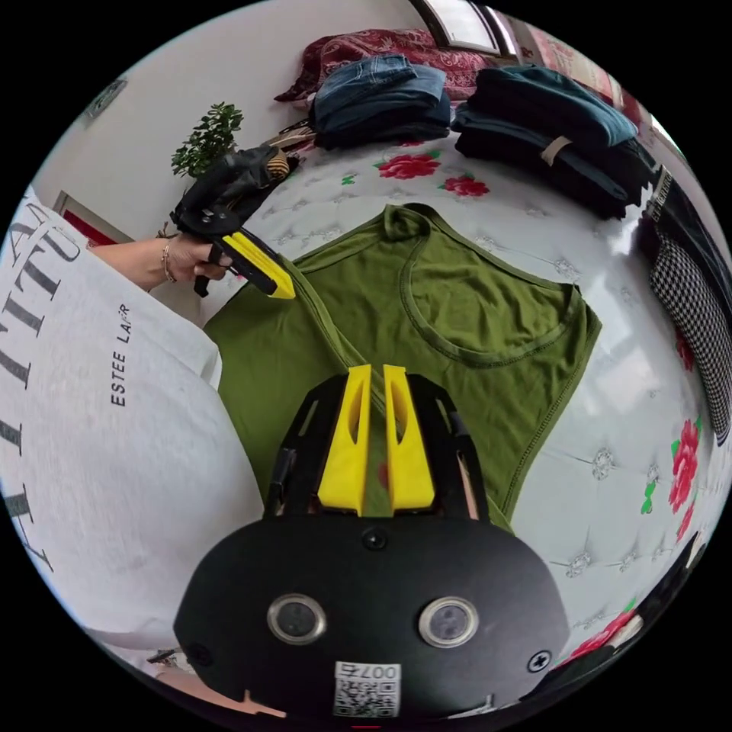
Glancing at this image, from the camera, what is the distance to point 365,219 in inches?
12.05

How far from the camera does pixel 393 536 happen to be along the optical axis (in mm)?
45

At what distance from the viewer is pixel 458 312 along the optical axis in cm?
21.6

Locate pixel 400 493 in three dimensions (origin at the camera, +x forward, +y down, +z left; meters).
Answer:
(0.060, 0.037, -0.010)

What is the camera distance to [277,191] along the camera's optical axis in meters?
0.47

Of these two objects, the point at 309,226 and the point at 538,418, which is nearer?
the point at 538,418

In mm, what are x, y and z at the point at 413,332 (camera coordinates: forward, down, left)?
(223, -45, -49)

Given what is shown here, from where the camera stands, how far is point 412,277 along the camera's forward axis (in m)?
0.24

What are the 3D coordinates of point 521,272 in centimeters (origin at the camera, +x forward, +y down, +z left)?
(20.5, -12.4, -18.6)

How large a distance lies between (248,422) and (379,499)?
19.3 cm

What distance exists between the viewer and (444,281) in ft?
0.76

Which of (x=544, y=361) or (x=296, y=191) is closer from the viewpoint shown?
(x=544, y=361)

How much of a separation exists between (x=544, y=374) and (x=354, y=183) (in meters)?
0.50

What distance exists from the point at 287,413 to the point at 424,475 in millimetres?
215

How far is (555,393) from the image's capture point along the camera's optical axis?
0.529 ft

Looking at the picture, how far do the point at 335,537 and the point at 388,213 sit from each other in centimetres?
35.8

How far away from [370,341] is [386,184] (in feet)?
1.17

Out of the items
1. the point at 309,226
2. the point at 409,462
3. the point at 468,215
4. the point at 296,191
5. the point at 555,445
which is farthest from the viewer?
the point at 296,191

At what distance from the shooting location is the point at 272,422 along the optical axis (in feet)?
0.81

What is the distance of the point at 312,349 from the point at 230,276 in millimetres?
327

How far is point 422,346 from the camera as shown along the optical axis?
0.710ft

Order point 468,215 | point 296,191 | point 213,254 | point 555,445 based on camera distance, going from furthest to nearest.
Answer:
point 296,191, point 468,215, point 213,254, point 555,445

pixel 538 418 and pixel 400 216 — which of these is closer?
pixel 538 418
